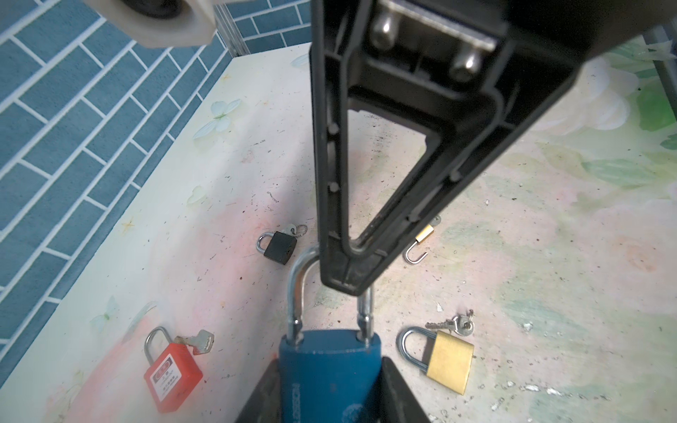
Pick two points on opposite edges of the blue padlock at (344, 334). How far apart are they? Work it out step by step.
Physical size: about 3.4 cm
Edges: (286, 334), (377, 334)
Apparent size = 377 - 286 = 91 px
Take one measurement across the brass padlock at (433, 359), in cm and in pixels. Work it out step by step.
Physical size: about 3.4 cm
Edges: (426, 374), (447, 334)
Apparent size = sqrt((447 - 426)^2 + (374 - 334)^2) = 45 px
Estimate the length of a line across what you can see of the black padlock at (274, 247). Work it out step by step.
Physical size: about 3.2 cm
Edges: (270, 258), (281, 232)
Apparent size = sqrt((281 - 270)^2 + (258 - 232)^2) = 28 px
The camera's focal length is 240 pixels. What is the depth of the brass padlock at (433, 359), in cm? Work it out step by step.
Distance from the camera = focal length * physical size / apparent size = 240 * 3.4 / 45 = 18.1 cm
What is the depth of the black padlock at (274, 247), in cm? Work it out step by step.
Distance from the camera = focal length * physical size / apparent size = 240 * 3.2 / 28 = 27.4 cm
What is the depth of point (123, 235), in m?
0.397
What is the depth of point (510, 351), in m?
0.181
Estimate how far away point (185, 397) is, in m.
0.237
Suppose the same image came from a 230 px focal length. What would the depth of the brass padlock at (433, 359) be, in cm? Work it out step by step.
Distance from the camera = focal length * physical size / apparent size = 230 * 3.4 / 45 = 17.4 cm
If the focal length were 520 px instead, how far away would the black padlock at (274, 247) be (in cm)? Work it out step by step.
Distance from the camera = focal length * physical size / apparent size = 520 * 3.2 / 28 = 59.4 cm
